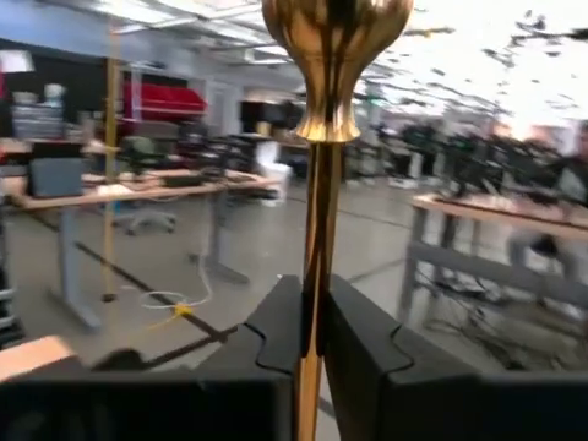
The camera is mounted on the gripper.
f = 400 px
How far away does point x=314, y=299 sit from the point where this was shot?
Approx. 0.1 metres.
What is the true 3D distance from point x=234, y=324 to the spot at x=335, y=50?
Approx. 2.4 metres.
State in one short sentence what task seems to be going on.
A gripper is holding a shiny gold object by its thin stem.
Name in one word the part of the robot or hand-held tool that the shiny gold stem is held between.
Fingers
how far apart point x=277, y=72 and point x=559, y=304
Approx. 4.4 metres.
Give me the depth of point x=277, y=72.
Approx. 5.6 metres.
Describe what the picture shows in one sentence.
A black gripper holds a shiny gold object with a thin stem and a flared top, in front of a blurry workshop-like room with tables, equipment and cables on a grey floor.
